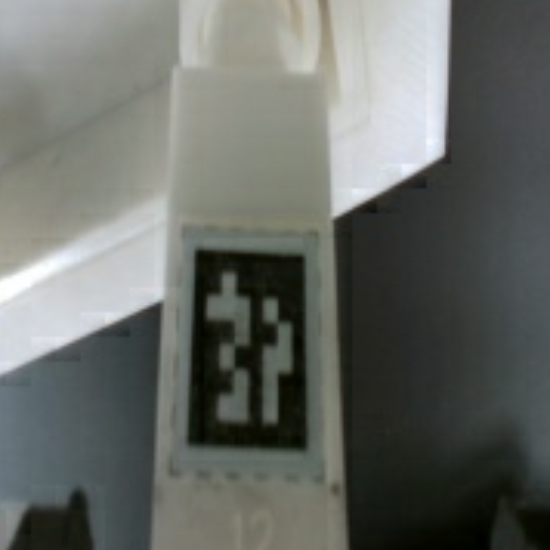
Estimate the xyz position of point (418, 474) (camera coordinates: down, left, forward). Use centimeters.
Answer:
(8.3, -10.6, 36.6)

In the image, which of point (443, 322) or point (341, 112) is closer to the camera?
point (341, 112)

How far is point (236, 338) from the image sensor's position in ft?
0.292

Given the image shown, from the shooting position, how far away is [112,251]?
155 millimetres

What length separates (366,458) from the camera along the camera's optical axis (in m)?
0.339

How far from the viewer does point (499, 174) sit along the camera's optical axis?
0.685 ft

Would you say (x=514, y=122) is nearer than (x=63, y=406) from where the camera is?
Yes

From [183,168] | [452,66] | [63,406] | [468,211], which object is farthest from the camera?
[63,406]

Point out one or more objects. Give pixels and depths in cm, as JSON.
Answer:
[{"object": "tag", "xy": [248, 344], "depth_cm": 8.9}]

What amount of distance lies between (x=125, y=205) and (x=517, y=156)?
15.7cm

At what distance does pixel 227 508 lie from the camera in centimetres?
8.2

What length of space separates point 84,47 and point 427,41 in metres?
0.099

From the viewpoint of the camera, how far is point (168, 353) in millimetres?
88

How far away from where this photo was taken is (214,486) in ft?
0.273

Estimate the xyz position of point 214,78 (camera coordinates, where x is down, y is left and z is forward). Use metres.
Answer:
(-0.023, 0.013, 0.102)

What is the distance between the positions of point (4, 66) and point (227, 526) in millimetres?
115

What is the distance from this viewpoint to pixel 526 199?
22.0 centimetres

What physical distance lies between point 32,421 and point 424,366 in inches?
8.58
